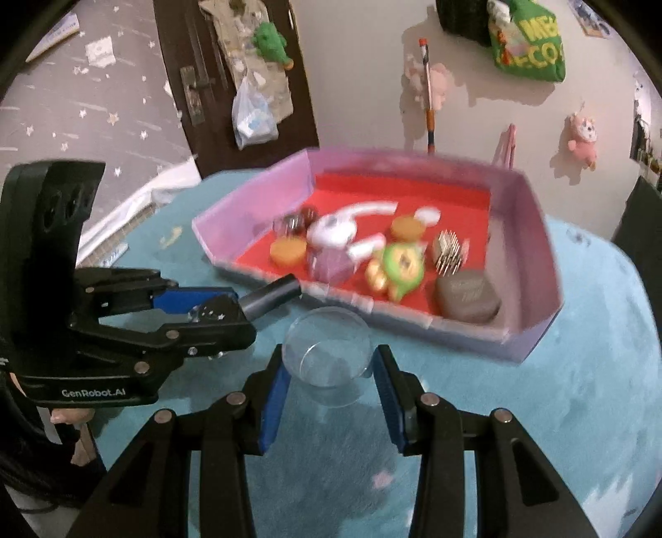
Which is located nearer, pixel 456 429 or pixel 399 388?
pixel 456 429

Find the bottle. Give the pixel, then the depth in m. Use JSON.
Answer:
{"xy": [269, 296], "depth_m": 0.152}

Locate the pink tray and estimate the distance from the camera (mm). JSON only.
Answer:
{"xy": [538, 257], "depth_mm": 150}

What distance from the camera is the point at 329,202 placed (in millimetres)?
340

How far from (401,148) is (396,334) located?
4.112ft

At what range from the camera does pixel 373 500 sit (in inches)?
4.09

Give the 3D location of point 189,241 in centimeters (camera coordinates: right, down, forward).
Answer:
(-22.1, -7.1, 34.7)

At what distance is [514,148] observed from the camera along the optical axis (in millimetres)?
771

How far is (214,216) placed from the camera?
0.25 meters

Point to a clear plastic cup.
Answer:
(327, 356)

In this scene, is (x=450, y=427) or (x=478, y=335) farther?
(x=478, y=335)

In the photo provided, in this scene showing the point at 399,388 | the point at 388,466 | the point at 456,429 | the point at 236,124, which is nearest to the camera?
the point at 456,429

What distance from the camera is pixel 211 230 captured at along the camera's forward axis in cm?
25.0

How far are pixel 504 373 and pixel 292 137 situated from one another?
136.3cm

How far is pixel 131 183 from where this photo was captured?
53.6cm

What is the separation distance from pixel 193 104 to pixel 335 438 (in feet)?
3.44

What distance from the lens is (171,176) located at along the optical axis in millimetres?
650

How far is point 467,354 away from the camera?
0.517 feet

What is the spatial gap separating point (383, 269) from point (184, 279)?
24.2 centimetres

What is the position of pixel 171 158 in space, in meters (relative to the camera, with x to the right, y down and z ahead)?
(-0.523, -0.422, 0.629)
